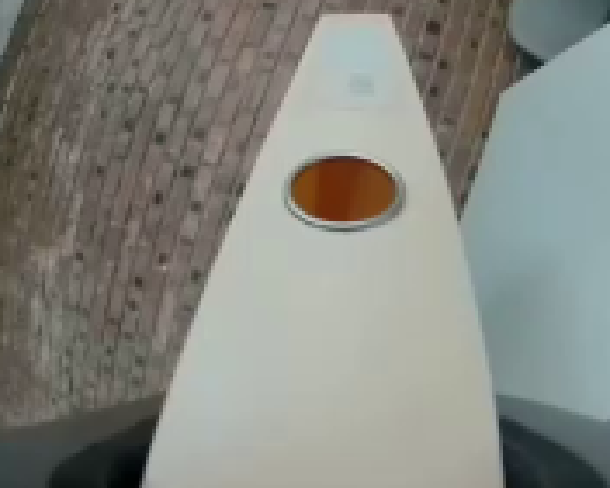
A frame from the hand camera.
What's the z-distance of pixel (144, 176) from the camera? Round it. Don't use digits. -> eighty-nine centimetres
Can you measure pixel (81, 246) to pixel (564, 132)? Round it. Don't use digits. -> one hundred twenty-nine centimetres
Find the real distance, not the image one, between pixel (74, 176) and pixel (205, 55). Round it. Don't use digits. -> fifty-eight centimetres
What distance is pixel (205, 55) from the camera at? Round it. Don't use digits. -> eighty-three centimetres
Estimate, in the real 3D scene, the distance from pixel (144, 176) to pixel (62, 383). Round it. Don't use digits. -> eighty-eight centimetres
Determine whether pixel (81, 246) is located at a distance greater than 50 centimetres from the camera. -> yes
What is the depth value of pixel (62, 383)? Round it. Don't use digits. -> one hundred two centimetres
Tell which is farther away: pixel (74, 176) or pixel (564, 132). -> pixel (74, 176)
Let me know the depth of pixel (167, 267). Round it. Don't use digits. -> ninety-two centimetres
